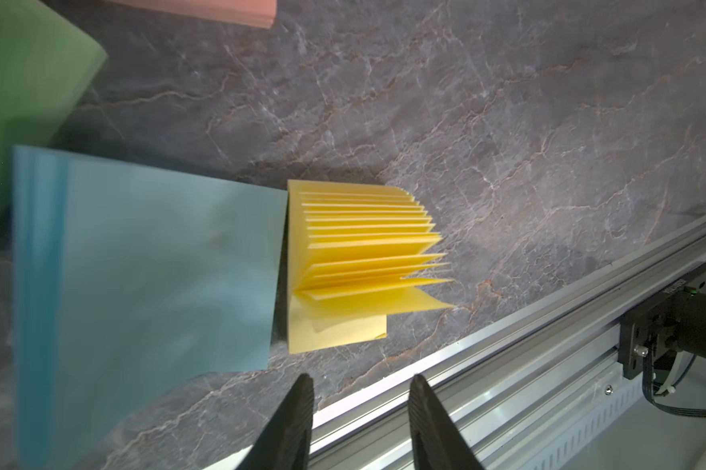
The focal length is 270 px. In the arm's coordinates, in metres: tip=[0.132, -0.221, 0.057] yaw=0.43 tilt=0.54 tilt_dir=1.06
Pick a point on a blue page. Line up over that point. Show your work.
Blue page: at (207, 280)
Spot straight below the gripper: (325, 343)
Gap right in the image ≈ -0.046 m
Gap up in the image ≈ 0.034 m
Image right, in the arm's axes = (cos(yaw), sin(yaw)) = (cos(0.43), sin(0.43)) = (0.909, 0.417)
Image up, in the arm's axes = (-sin(yaw), cos(yaw)) = (-0.417, 0.909)
Move = gap right * image right + gap up * image up = -0.046 * (0.909, 0.417) + 0.034 * (-0.417, 0.909) = (-0.056, 0.012) m
New position = tip + move = (0.132, -0.221) + (-0.056, 0.012) = (0.076, -0.209) m
Distance to move = sqrt((-0.056)^2 + 0.012^2) = 0.057 m
Lined up to begin with (within 0.02 m)? 0.057 >= 0.02, so no
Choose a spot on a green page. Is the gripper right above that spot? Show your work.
Green page: at (52, 72)
Spot straight below the gripper: (325, 343)
Gap right in the image ≈ -0.083 m
Gap up in the image ≈ 0.098 m
Image right, in the arm's axes = (cos(yaw), sin(yaw)) = (cos(0.43), sin(0.43)) = (0.909, 0.417)
Image up, in the arm's axes = (-sin(yaw), cos(yaw)) = (-0.417, 0.909)
Move = gap right * image right + gap up * image up = -0.083 * (0.909, 0.417) + 0.098 * (-0.417, 0.909) = (-0.116, 0.054) m
New position = tip + move = (0.132, -0.221) + (-0.116, 0.054) = (0.016, -0.167) m
Distance to move = sqrt((-0.116)^2 + 0.054^2) = 0.128 m
Lined up (within 0.02 m)? 0.128 >= 0.02, so no
